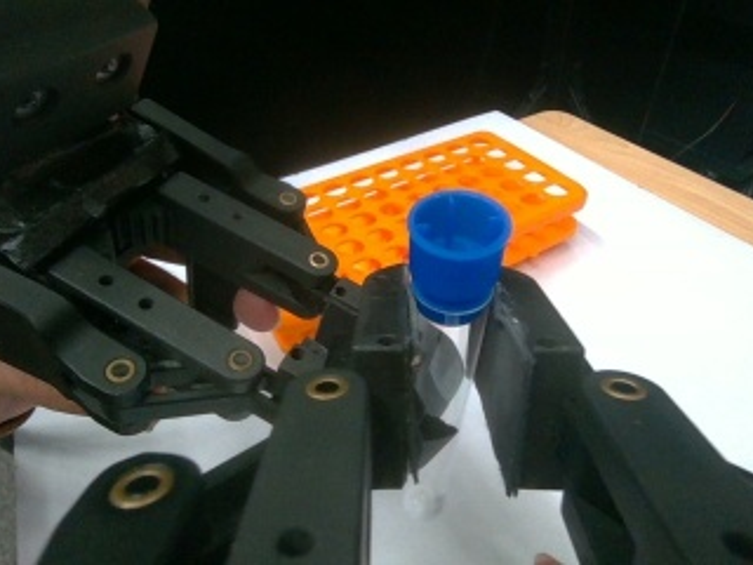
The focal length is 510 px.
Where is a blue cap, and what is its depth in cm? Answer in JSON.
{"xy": [460, 253], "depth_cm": 6.8}
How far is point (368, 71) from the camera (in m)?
1.148
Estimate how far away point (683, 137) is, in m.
1.387
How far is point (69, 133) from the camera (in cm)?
12.6
